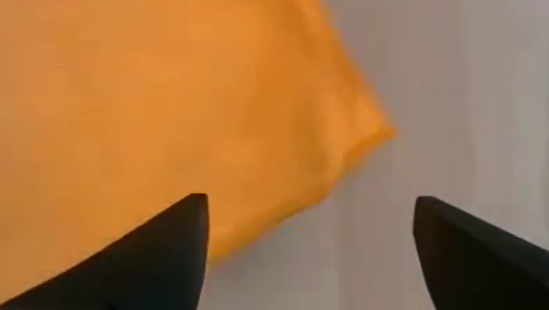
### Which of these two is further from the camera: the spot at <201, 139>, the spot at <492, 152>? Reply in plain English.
The spot at <492, 152> sits farther back.

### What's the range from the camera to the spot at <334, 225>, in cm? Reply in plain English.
Looks like 18.0 cm.

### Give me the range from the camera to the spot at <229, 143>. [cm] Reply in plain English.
Around 16.6 cm.

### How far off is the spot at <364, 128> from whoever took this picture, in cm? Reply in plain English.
18.7 cm from the camera.

